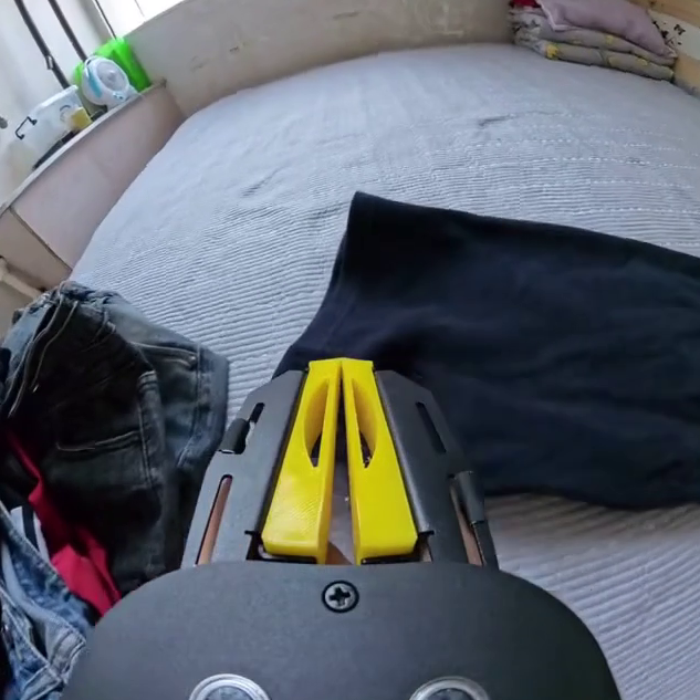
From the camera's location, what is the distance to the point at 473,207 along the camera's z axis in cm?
36.5

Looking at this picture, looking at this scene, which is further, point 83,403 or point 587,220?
point 587,220

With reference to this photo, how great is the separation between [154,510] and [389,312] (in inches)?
10.42

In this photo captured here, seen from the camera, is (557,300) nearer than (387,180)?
Yes

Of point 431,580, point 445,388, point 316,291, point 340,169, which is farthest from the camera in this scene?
point 340,169

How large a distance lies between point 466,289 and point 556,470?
179 mm

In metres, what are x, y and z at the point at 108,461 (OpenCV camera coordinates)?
(-0.198, 0.091, 0.200)

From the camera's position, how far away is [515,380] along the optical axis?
229 mm

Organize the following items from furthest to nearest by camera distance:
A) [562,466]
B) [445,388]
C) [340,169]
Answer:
[340,169]
[445,388]
[562,466]

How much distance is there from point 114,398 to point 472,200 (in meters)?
0.470

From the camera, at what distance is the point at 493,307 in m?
0.267

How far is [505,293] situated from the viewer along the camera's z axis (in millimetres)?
271

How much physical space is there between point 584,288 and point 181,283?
1.697ft

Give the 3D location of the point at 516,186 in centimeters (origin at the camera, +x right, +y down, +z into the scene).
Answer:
(23.9, -23.4, 37.4)

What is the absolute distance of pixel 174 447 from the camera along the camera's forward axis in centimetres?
24.1

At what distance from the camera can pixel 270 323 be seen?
0.341m

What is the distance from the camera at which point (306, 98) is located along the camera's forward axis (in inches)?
32.89

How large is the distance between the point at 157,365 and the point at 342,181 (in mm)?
388

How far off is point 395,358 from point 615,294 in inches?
9.11

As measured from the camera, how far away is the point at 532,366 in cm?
23.1

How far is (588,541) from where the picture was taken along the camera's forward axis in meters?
0.161

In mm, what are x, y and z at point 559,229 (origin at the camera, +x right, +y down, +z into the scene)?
(228, -131, 281)

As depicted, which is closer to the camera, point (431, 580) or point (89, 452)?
point (431, 580)
